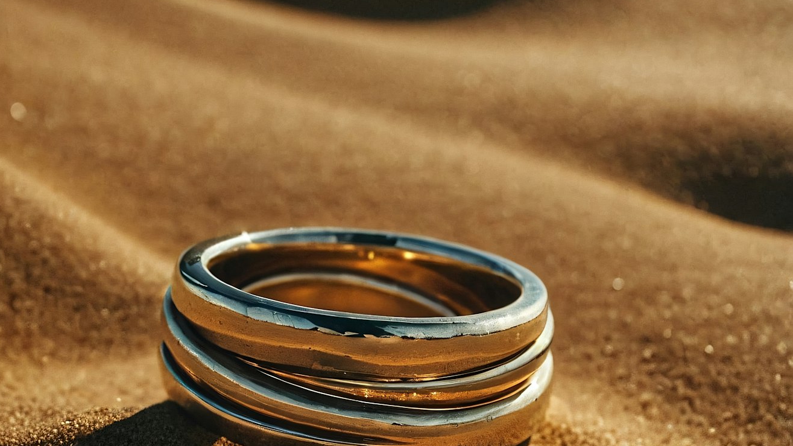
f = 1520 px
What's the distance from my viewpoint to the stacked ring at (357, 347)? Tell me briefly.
About 8.3 centimeters from the camera.
